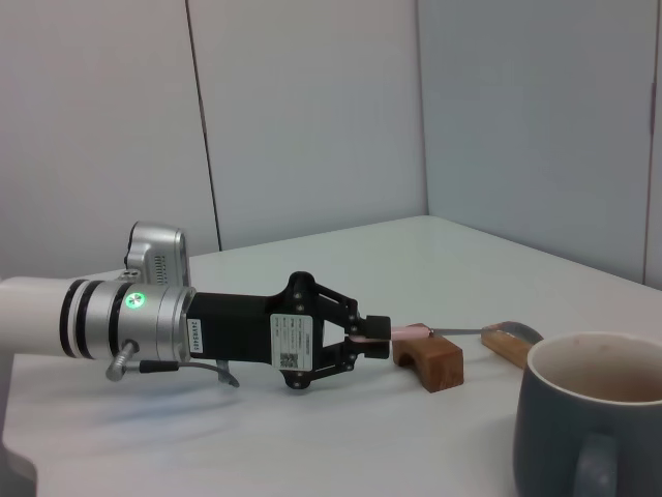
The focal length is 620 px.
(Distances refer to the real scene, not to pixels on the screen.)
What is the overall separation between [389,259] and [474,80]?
10.34 inches

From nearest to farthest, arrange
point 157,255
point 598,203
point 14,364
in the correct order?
point 157,255, point 14,364, point 598,203

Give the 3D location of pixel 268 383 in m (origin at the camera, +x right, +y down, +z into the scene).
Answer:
(-0.055, 0.106, 0.495)

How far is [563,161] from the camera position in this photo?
0.714 metres

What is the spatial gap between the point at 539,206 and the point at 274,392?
1.442 feet

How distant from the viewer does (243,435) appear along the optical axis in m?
0.428

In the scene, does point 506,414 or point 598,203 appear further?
point 598,203

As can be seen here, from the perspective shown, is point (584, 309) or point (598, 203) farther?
point (598, 203)

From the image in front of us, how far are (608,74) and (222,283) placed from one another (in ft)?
1.555

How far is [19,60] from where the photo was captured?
0.762 metres

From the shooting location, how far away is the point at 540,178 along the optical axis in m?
0.753

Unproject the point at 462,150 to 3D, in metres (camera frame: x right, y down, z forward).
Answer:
(0.174, -0.139, 0.878)

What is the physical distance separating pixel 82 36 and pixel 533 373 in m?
0.702

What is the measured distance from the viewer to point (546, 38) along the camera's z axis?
0.697m

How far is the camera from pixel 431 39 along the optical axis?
88.9cm

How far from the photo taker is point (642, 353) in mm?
332

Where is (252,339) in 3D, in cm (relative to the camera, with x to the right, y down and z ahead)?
(-5.9, 6.1, 43.1)

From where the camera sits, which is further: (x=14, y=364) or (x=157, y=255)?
(x=14, y=364)

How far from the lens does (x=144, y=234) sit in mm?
482

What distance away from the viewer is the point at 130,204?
84.7cm

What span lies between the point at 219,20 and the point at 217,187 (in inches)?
8.70

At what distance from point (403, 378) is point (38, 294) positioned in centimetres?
27.0

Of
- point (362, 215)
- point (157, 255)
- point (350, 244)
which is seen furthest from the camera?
point (362, 215)
